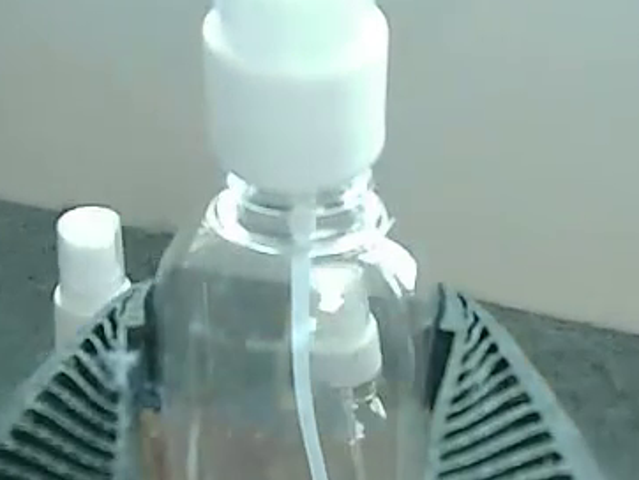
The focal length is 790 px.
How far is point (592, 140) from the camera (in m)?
0.396
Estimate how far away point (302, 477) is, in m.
0.115
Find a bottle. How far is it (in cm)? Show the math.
Location: (92, 256)
Opposite edges: (59, 277), (126, 277)
Size in pixels = 126 - 59 = 67 px
Real size ≈ 1.8 cm
Depth = focal length × real size / size in pixels = 790 × 1.8 / 67 = 21.2 cm
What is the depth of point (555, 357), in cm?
40.7
